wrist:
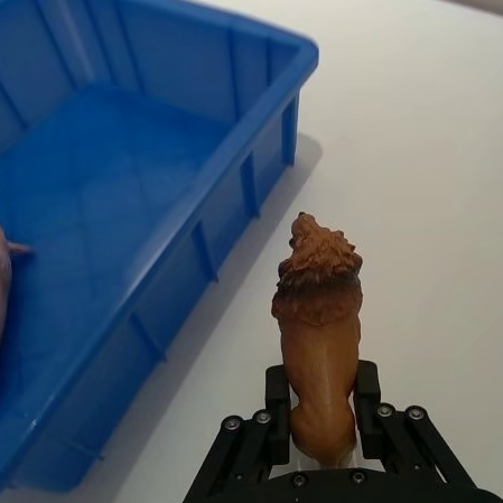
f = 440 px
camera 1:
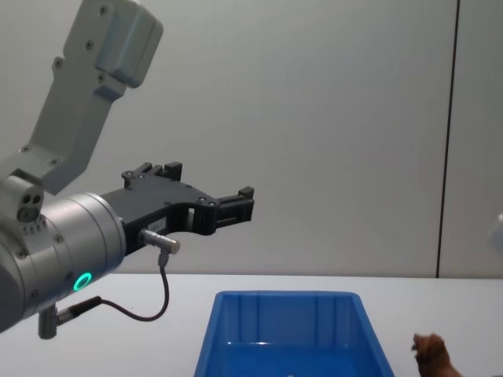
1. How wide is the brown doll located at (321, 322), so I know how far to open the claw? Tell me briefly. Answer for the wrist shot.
I'd say 2.9 cm.
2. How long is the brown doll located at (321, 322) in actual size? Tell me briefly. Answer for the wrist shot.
Roughly 8.3 cm.
